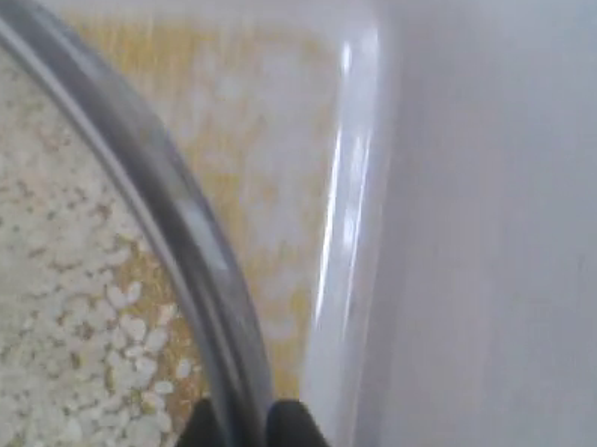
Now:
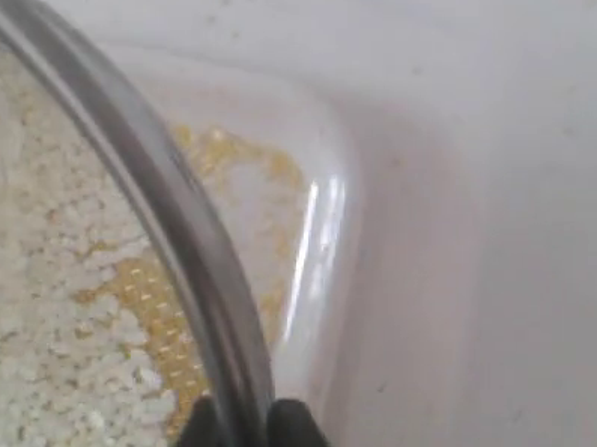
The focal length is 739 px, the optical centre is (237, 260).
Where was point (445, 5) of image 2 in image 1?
out of view
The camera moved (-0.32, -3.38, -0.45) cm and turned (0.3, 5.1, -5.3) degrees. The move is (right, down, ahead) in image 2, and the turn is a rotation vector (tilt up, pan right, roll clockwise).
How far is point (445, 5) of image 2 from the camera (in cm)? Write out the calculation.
Same point in image 1: out of view, so can't triangulate
Estimated depth ≈ 19.6 cm
